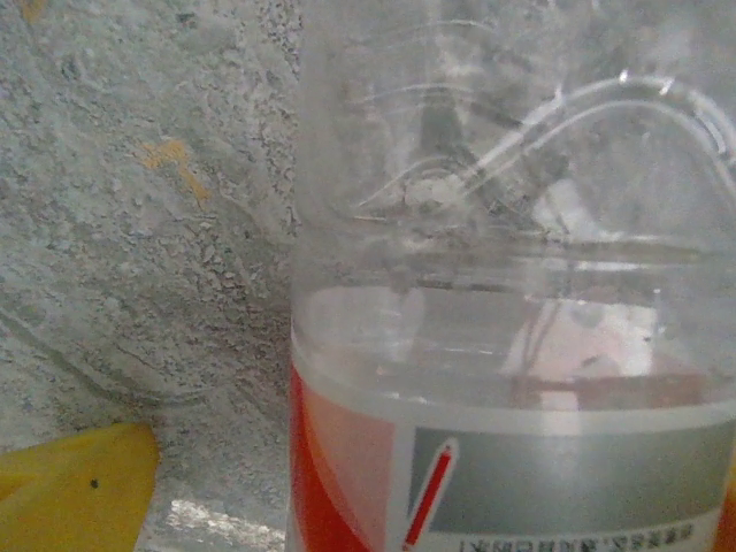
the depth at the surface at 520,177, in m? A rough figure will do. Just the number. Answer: 0.11
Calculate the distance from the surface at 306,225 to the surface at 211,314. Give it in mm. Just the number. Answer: 28
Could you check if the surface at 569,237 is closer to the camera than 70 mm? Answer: No.
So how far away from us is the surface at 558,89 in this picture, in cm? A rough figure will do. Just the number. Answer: 10
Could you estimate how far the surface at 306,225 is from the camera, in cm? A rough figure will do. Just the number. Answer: 10
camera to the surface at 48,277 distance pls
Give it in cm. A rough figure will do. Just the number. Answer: 9
